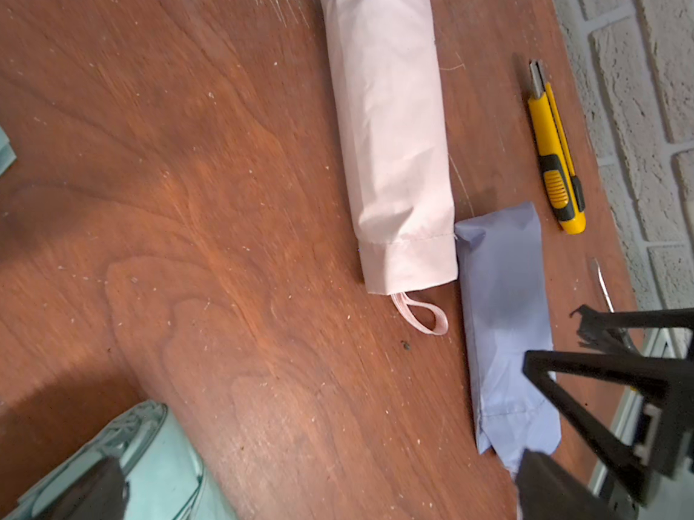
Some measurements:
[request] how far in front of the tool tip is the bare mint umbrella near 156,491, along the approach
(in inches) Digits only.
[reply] 1.0
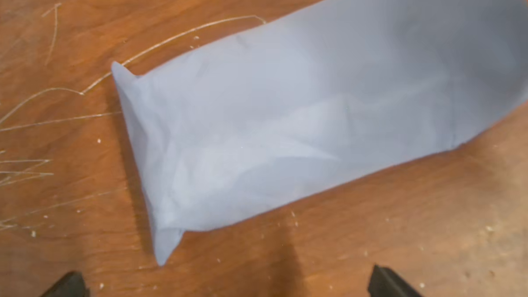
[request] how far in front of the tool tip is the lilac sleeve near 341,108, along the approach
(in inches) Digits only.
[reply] 2.0
